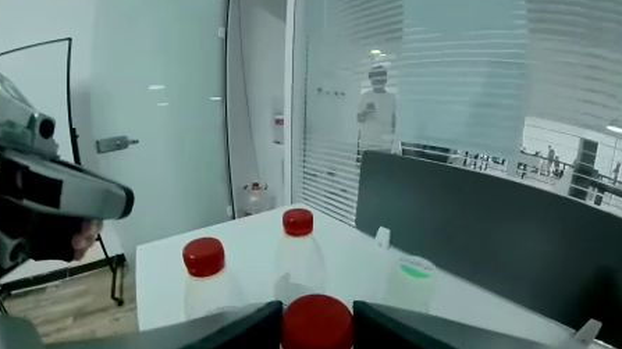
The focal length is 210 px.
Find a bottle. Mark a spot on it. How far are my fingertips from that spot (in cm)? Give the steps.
Where the fingertips would meet: pixel (302, 297), depth ≈ 10.7 cm
Bottle: pixel (299, 253), depth ≈ 21.3 cm
Forward = object depth - fingertip depth = 21.3 - 10.7 = 10.6 cm
Right of the fingertips ≈ -0.9 cm
Down from the fingertips ≈ 0.4 cm
Straight-line distance = √(forward² + right² + down²) = √(10.6² + (-0.9)² + 0.4²) = 10.6 cm
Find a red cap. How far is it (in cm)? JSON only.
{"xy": [317, 323], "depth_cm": 9.8}
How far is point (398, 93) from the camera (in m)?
0.51
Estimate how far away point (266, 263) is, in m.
0.48
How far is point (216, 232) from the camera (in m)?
0.60
